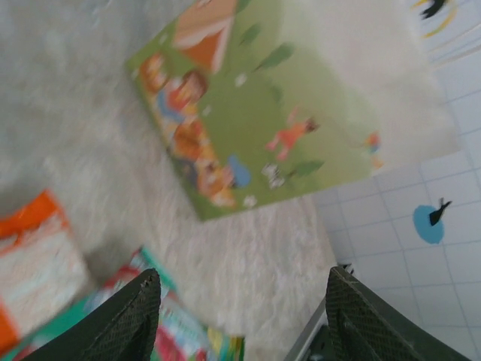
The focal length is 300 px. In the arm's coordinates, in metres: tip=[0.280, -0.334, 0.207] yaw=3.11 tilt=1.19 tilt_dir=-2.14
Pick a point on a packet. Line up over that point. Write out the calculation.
Packet: at (43, 274)
Spot straight below the gripper: (42, 303)
Gap right in the picture: about -0.004 m
Gap up in the picture: about 0.019 m
Picture right, in the arm's axes = (cos(yaw), sin(yaw)) = (cos(3.11), sin(3.11)) = (-1.000, 0.032)
Picture up, in the arm's axes = (-sin(yaw), cos(yaw)) = (-0.032, -1.000)
Move = gap right * picture right + gap up * picture up = -0.004 * (-1.000, 0.032) + 0.019 * (-0.032, -1.000) = (0.003, -0.019) m
Goal = tip + move = (0.280, -0.334) + (0.003, -0.019) = (0.283, -0.353) m
Distance to move = sqrt(0.003^2 + (-0.019)^2) = 0.019 m
Lined up to begin with (within 0.02 m)? 0.019 < 0.02, so yes
